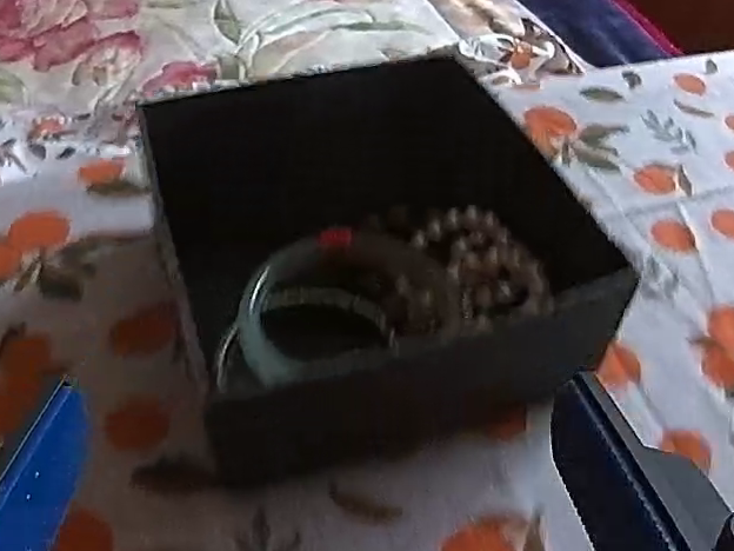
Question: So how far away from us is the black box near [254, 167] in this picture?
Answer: 27.0 centimeters

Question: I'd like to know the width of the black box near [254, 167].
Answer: 14.1 centimeters

